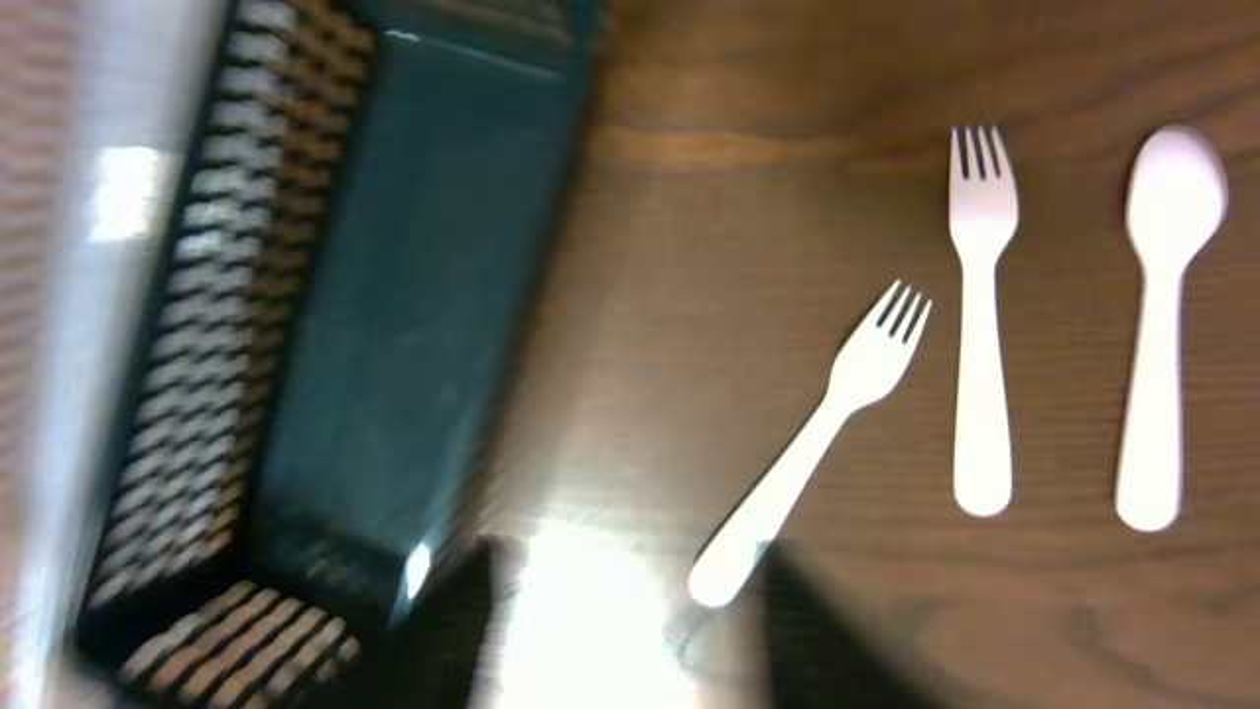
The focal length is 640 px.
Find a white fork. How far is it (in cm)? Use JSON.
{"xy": [877, 353], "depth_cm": 27.0}
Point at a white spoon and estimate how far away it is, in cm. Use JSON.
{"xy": [1178, 190], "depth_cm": 25.3}
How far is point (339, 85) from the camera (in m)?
0.274
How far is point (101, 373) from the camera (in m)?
0.318
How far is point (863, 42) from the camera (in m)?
0.268
